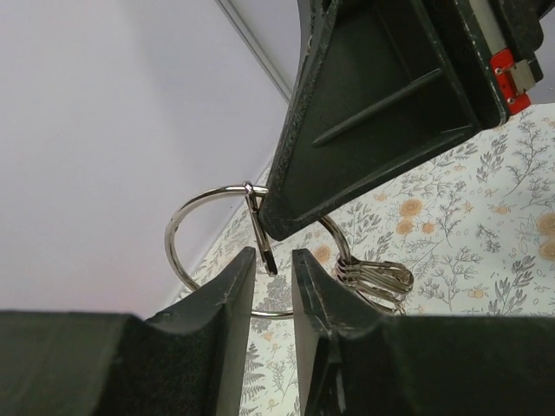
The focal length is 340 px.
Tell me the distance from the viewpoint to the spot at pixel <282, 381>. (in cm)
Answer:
Maybe 53.3 centimetres.
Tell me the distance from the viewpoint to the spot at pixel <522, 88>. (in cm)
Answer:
Maybe 10.1 centimetres.
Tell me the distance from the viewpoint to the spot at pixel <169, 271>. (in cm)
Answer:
Maybe 84.1 centimetres.
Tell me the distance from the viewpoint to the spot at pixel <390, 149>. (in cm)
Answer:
Maybe 12.0 centimetres.
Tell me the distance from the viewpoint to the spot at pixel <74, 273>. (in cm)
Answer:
Maybe 69.9 centimetres.
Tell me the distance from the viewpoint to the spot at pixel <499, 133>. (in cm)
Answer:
Maybe 57.8 centimetres.
